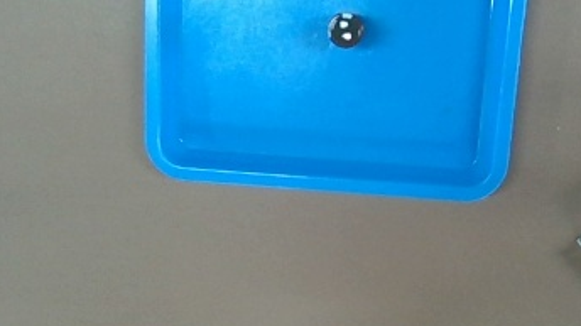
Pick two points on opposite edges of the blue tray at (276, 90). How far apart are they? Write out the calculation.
Real span ~ 33.3 cm
Opposite edges: (146, 25), (518, 53)
Span in the image = sqrt((518 - 146)**2 + (53 - 25)**2) = 373 px
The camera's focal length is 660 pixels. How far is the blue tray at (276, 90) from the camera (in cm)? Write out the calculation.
Distance = focal length * real span / span in the image = 660 * 33.3 / 373 = 58.9 cm
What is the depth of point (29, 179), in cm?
64.1
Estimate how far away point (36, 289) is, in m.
0.66
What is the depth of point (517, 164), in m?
0.63
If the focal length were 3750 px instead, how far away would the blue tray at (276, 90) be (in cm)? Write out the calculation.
Distance = focal length * real span / span in the image = 3750 * 33.3 / 373 = 334.8 cm
